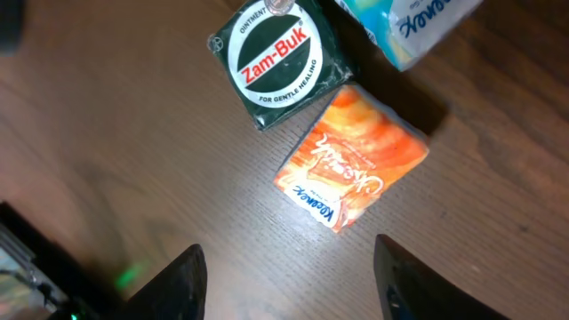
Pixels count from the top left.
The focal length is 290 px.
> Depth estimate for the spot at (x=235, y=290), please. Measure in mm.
267 mm
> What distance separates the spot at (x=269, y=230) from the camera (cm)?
22.7 cm
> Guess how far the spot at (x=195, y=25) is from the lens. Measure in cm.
19.4 cm
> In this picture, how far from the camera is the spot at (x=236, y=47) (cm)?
16.0 cm
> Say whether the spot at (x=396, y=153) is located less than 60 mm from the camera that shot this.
no
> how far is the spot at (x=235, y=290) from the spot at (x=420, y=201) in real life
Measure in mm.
185 mm
